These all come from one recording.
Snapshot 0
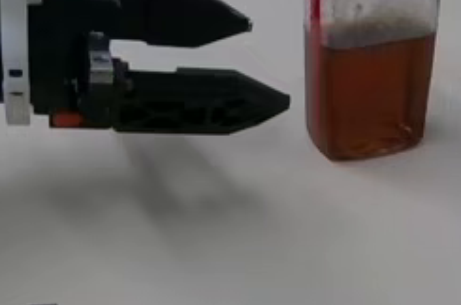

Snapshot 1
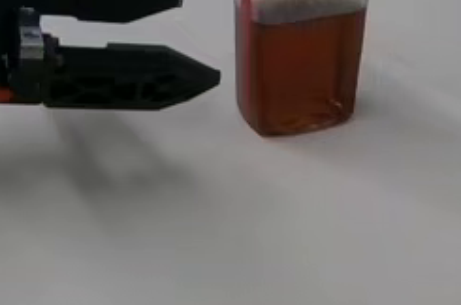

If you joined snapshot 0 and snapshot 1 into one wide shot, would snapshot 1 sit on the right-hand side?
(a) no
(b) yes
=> b
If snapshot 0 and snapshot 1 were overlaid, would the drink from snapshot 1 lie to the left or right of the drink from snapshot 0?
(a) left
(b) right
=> a
